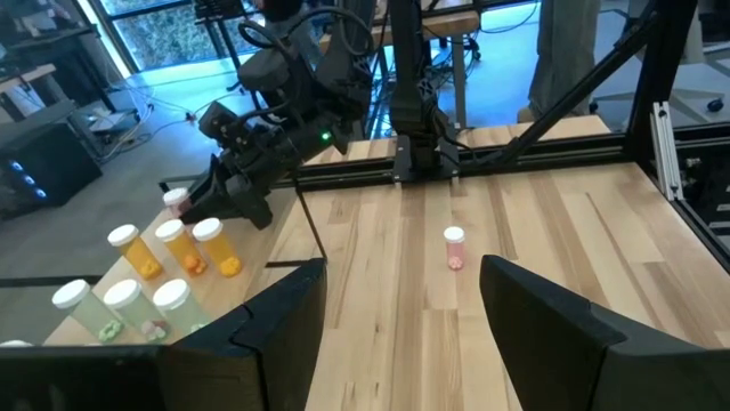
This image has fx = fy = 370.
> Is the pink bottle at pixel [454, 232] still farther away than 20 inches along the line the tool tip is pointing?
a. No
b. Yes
a. No
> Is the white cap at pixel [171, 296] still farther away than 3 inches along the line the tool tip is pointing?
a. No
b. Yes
b. Yes
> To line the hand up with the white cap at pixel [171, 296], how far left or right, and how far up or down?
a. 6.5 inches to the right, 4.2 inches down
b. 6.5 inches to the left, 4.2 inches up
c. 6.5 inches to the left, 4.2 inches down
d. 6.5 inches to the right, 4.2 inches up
c. 6.5 inches to the left, 4.2 inches down
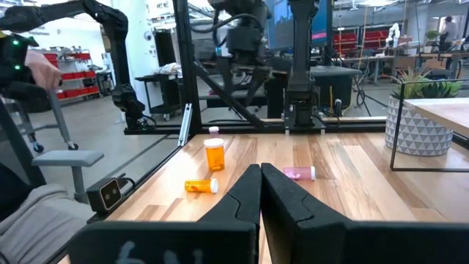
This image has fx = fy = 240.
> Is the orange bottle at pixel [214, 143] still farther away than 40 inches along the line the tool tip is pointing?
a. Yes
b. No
b. No
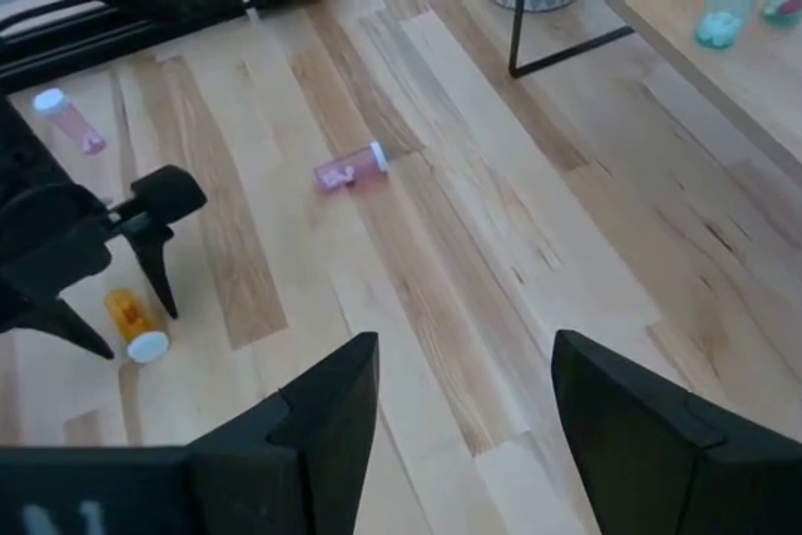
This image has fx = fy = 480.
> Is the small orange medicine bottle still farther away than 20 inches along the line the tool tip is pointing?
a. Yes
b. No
b. No
